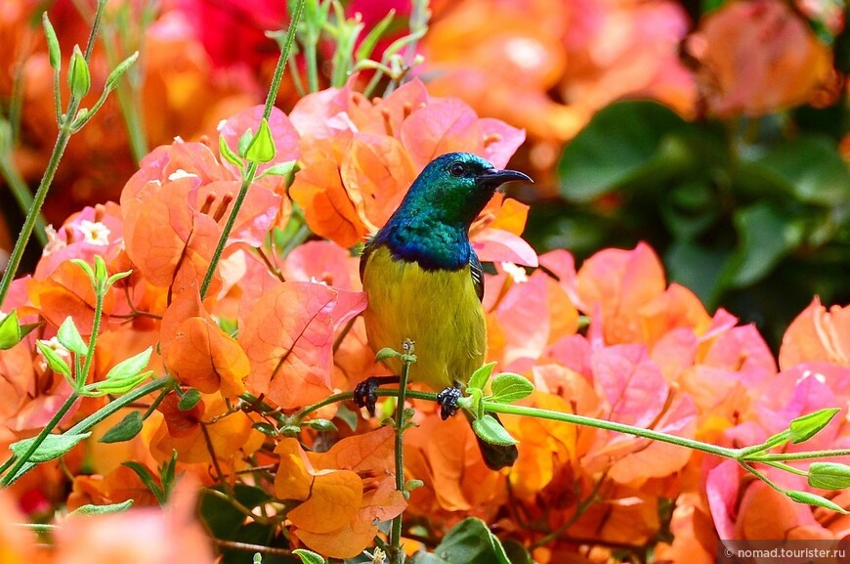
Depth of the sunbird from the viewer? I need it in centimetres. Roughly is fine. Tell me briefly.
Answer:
Approximately 44cm.
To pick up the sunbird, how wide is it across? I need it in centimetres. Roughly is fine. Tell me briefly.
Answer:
Just about 3cm.
